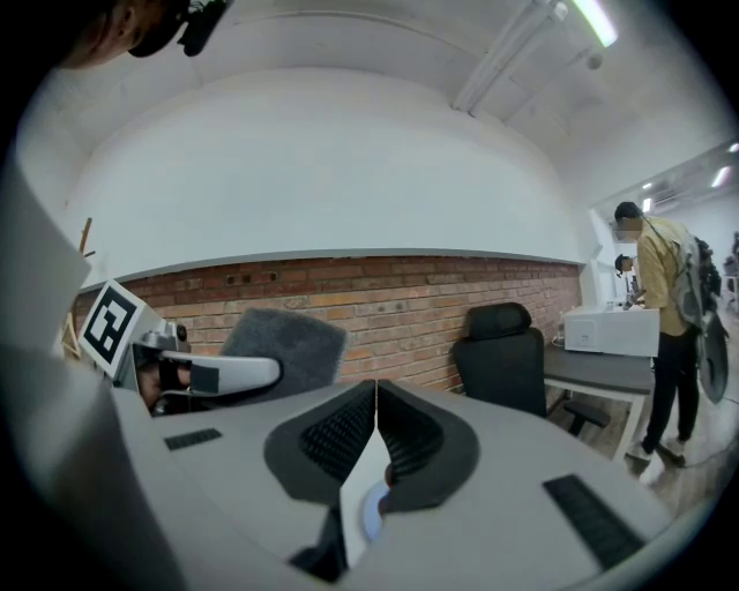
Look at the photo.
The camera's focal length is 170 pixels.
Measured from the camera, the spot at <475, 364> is 740 millimeters away.
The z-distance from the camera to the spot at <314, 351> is 165 millimeters.
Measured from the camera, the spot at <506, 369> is 699 millimeters away.
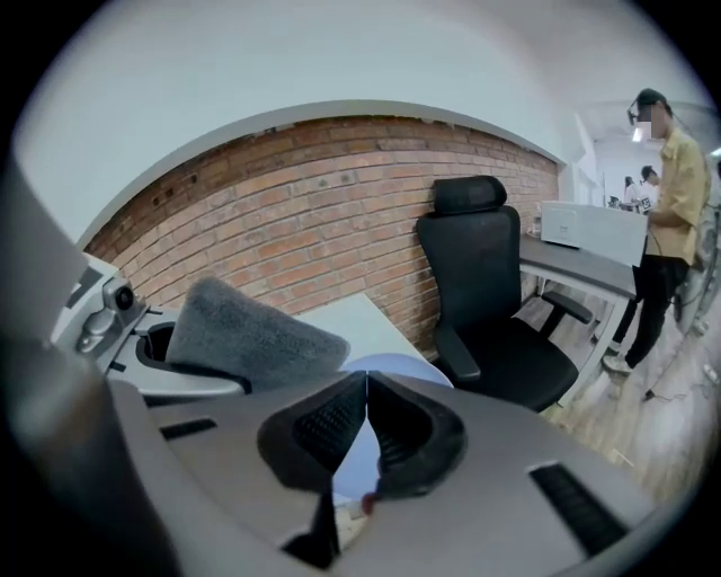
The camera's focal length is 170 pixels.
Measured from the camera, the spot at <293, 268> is 603 millimeters away.
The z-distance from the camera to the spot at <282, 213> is 533 millimeters.
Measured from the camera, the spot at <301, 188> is 527 millimeters away.
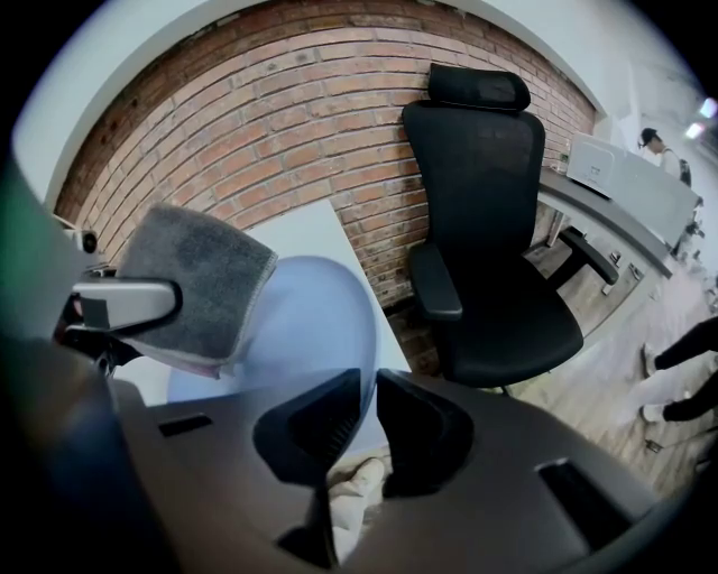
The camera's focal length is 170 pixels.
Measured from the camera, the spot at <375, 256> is 742 millimeters away.
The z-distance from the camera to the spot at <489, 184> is 433 millimeters.
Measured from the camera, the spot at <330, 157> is 442 millimeters away.
